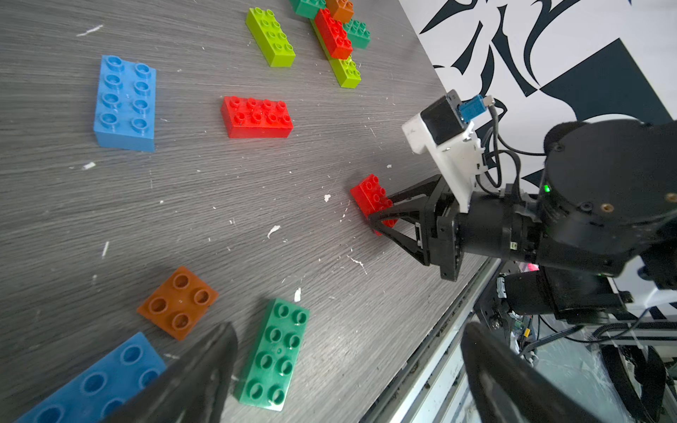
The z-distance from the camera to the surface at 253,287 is 0.197 m.
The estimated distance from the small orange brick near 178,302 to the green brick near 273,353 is 0.072 m.
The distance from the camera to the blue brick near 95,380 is 0.120 m.
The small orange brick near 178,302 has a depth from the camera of 0.151 m.
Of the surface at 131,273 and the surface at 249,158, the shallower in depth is the surface at 131,273.
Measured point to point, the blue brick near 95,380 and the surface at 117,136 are 0.140 m apart.
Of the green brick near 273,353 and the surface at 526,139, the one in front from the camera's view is the green brick near 273,353.
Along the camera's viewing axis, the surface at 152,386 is 0.062 m out.
